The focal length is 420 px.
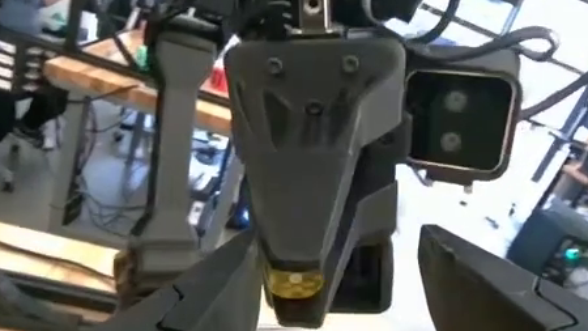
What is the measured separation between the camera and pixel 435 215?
11.928 ft

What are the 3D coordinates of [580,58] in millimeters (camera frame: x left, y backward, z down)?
(-3187, -4591, -1190)

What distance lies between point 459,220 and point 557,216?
0.811m

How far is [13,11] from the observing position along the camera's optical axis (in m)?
1.480

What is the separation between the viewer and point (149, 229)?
0.465 metres

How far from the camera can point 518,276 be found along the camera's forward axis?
76mm

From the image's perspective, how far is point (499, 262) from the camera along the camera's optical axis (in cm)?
8.3

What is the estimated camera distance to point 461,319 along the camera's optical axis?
0.272ft

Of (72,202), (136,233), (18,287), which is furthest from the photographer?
(72,202)

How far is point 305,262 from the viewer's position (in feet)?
0.314

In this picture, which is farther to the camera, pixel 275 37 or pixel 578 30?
pixel 578 30

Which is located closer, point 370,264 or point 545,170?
point 370,264

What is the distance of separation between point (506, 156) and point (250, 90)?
0.110m

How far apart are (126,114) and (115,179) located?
0.688 m

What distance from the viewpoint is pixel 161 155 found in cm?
47.8

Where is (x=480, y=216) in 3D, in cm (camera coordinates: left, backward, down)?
(-177.4, -396.0, 48.5)

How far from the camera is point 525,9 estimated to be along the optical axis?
4546 millimetres

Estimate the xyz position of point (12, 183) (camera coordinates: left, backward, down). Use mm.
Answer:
(1354, -2079, 89)

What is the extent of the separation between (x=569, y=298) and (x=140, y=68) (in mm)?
1638

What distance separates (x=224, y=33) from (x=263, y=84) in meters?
0.390

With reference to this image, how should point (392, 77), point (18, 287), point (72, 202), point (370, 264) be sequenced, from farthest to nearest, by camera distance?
point (72, 202), point (18, 287), point (370, 264), point (392, 77)

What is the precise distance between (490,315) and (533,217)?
3.652m

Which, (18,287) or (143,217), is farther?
(18,287)
